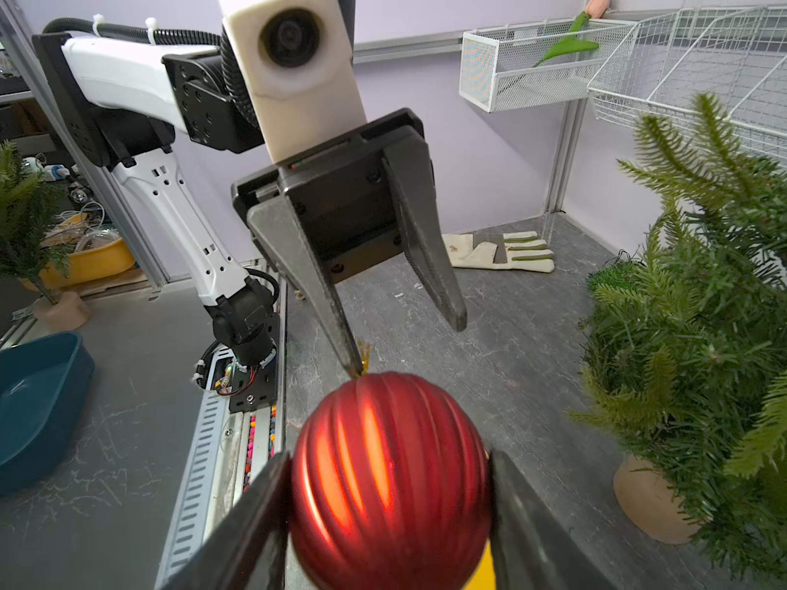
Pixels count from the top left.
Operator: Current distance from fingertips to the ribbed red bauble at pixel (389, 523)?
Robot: Estimated at 1.1 inches.
